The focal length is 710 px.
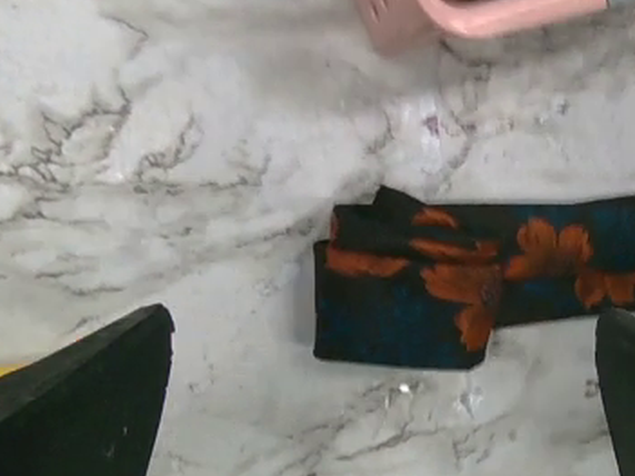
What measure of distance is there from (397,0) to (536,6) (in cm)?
4.8

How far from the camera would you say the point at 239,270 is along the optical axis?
0.930ft

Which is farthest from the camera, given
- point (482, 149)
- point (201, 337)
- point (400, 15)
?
point (482, 149)

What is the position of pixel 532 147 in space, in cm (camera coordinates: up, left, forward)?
(4.0, -9.5, 30.6)

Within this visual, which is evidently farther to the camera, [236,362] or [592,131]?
[592,131]

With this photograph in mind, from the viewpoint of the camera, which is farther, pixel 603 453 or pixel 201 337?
pixel 603 453

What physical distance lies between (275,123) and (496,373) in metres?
0.14

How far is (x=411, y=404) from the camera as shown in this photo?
0.970 feet

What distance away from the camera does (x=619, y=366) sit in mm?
126

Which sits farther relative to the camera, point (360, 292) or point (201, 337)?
point (201, 337)

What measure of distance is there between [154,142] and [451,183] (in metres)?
0.12

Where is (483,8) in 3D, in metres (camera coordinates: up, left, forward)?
(0.071, -0.051, 0.212)

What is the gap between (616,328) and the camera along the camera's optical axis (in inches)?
5.08

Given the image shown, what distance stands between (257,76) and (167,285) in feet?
0.29

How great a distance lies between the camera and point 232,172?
283 mm

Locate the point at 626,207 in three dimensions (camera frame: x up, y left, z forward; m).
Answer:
(0.014, -0.138, 0.302)

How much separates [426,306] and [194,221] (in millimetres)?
95

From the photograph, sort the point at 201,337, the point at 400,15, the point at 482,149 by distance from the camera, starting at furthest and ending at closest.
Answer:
1. the point at 482,149
2. the point at 201,337
3. the point at 400,15

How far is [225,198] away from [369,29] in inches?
3.50

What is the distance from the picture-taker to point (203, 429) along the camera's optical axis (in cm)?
28.1

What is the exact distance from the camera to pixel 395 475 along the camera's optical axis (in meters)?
0.29

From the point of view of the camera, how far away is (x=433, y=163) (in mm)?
298

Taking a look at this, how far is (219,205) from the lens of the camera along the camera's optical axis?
0.28 meters
